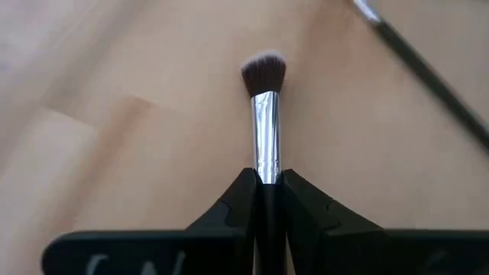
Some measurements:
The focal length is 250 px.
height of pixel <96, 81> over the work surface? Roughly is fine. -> 0mm
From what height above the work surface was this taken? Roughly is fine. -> 116mm
